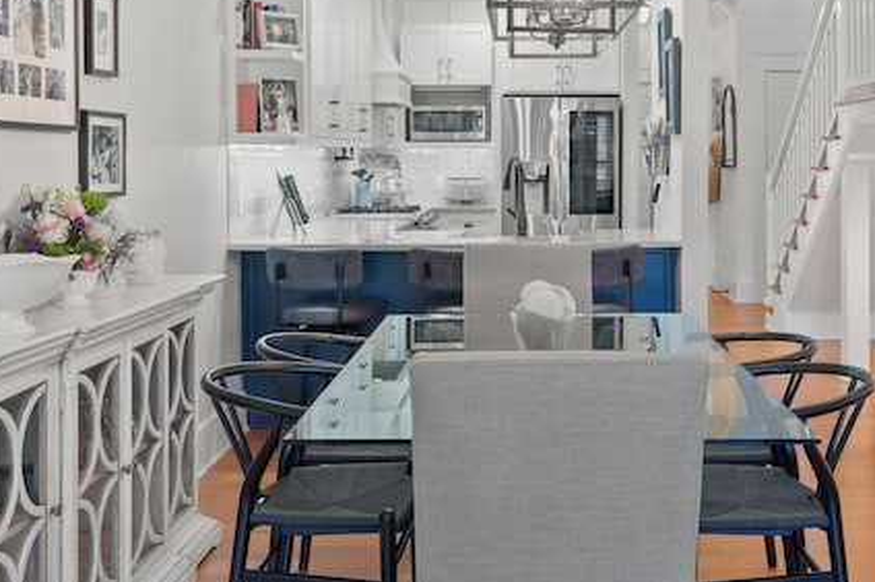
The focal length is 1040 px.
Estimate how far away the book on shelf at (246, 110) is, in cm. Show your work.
Endpoints: (248, 82), (248, 133)
Actual span: about 23.6 cm
Apparent span = 133 - 82 = 51 px
Distance = focal length * actual span / apparent span = 1040 * 23.6 / 51 = 481.3 cm
